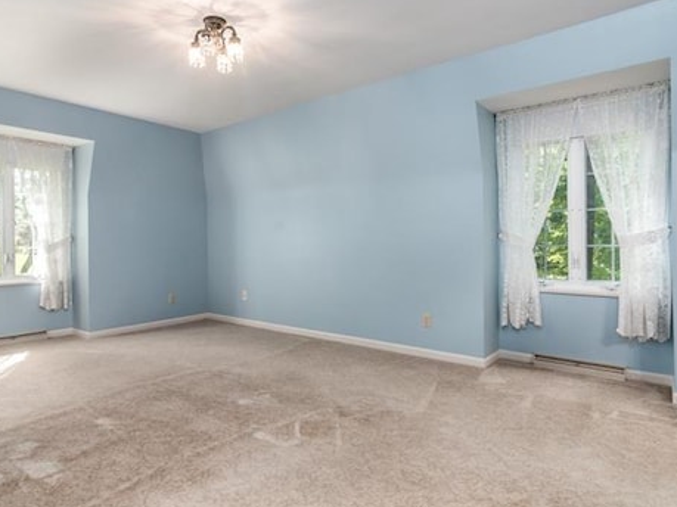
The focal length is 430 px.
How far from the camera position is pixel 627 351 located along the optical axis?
348 centimetres

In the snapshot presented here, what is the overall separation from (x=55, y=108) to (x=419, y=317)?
14.1 feet

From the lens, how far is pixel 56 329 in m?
4.92

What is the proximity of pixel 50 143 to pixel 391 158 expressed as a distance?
3852mm

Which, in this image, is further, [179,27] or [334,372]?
[334,372]

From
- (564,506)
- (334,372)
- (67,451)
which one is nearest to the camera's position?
(564,506)

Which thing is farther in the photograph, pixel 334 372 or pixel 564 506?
pixel 334 372

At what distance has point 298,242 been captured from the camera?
16.5ft

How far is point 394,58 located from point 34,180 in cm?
412

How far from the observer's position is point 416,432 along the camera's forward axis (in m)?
2.52

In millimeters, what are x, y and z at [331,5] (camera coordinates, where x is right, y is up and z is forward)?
(-50, 1548, 2635)

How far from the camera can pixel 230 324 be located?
5.63 m

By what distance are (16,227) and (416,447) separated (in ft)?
15.6

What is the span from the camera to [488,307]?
3.85 meters

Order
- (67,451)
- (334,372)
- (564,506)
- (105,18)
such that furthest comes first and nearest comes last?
(334,372), (105,18), (67,451), (564,506)

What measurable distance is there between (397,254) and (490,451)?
7.14 ft

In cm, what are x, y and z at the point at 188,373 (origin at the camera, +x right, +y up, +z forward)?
(-126, -100, 358)

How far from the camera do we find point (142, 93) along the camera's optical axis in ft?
13.7

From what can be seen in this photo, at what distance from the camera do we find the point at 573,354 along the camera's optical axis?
12.2ft

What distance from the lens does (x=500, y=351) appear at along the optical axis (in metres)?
4.06

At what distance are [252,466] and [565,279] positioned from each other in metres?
3.03

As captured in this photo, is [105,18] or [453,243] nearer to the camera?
[105,18]

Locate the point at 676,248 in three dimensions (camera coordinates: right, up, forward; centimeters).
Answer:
(217, 4, 287)
